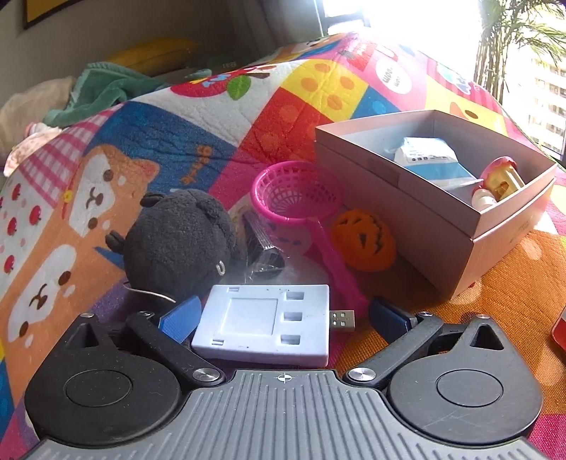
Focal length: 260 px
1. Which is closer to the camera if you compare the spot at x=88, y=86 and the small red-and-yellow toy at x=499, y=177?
small red-and-yellow toy at x=499, y=177
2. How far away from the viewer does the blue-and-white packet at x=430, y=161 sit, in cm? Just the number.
22.8
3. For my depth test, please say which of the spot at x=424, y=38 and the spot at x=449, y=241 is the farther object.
spot at x=424, y=38
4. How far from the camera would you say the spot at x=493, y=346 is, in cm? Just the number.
6.5
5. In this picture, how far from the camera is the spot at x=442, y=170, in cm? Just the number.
22.2
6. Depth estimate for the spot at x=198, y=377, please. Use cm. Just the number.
6.1
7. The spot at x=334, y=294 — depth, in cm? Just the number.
17.3
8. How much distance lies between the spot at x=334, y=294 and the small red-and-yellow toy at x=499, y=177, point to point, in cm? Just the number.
20.7
